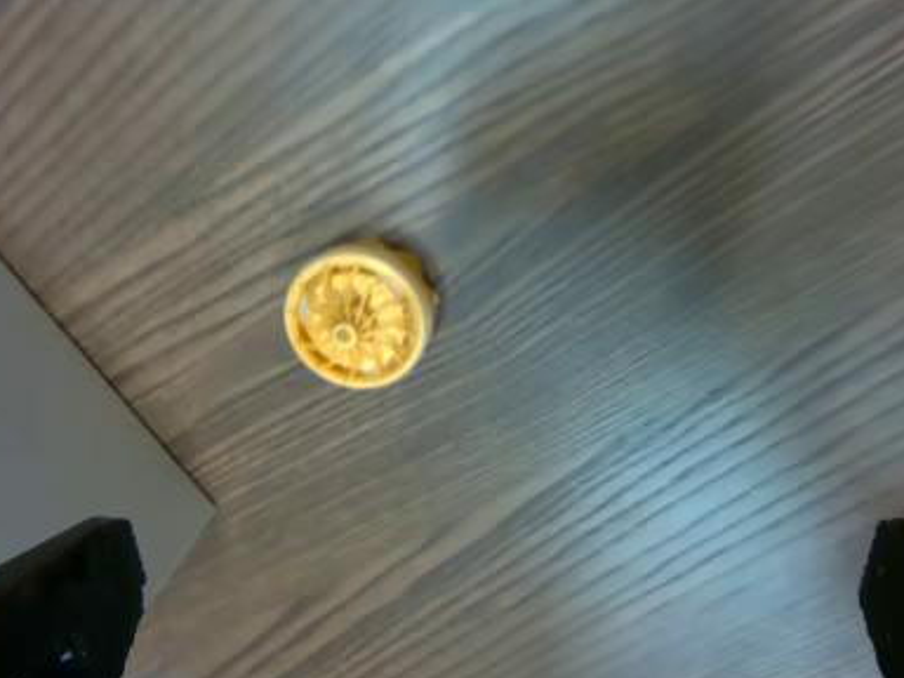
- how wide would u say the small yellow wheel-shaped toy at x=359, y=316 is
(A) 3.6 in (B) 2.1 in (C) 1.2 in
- B
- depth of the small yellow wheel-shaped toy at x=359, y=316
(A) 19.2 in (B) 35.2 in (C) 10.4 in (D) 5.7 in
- C
